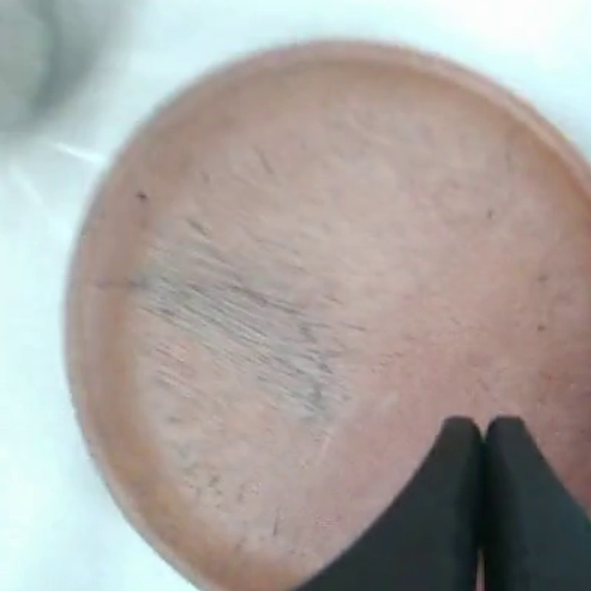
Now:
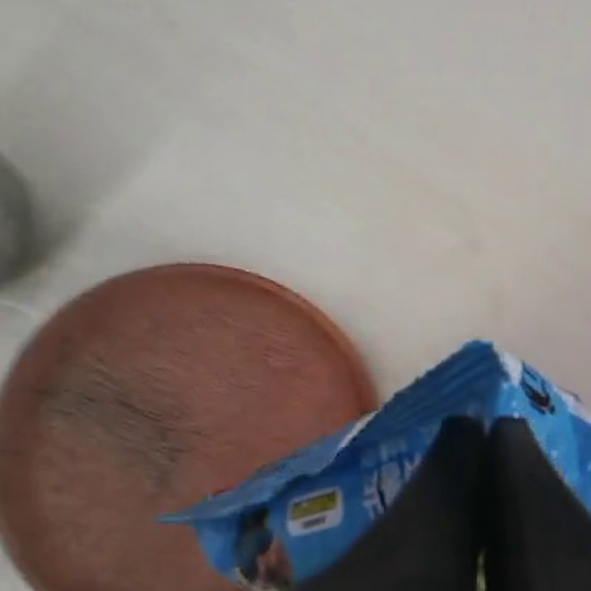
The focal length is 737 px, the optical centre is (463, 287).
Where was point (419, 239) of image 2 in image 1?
out of view
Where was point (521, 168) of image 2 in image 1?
out of view
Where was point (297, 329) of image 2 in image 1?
[491, 144]
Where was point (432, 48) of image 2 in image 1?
out of view
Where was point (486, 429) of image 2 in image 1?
on the gripper
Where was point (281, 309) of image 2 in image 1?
[459, 112]
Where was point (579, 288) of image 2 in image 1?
out of view
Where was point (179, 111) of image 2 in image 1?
out of view
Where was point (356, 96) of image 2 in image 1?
out of view
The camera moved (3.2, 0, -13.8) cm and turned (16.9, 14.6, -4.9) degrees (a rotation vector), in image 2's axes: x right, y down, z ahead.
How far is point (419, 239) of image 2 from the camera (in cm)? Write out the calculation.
Same point in image 1: out of view, so can't triangulate
Depth ≈ 34.7 cm
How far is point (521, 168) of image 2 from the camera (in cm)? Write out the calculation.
Same point in image 1: out of view, so can't triangulate
Depth ≈ 36.3 cm
